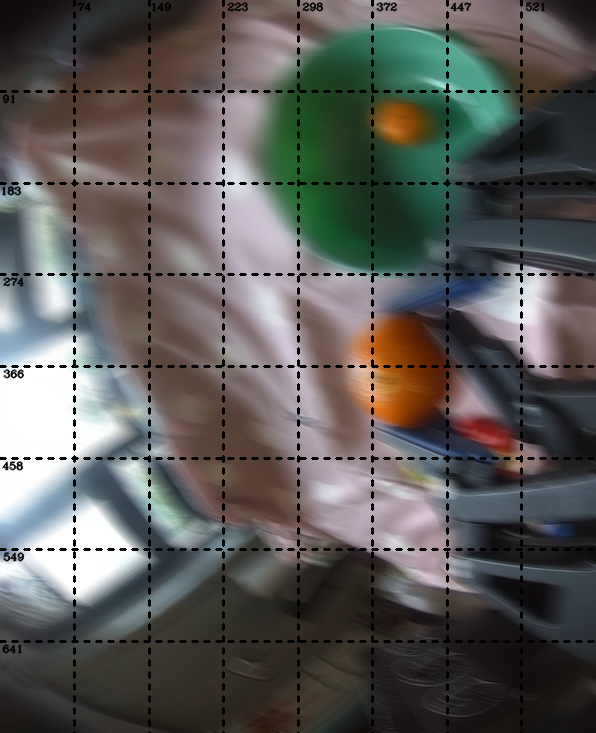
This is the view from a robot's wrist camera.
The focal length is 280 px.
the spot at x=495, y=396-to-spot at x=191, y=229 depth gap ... 34.2 cm
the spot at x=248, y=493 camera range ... 67.3 cm
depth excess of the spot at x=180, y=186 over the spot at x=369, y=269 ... 18.4 cm
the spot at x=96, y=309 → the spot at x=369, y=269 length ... 119.4 cm
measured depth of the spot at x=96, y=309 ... 90.0 cm
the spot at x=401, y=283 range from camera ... 23.1 cm
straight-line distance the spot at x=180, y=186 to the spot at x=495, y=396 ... 52.6 cm
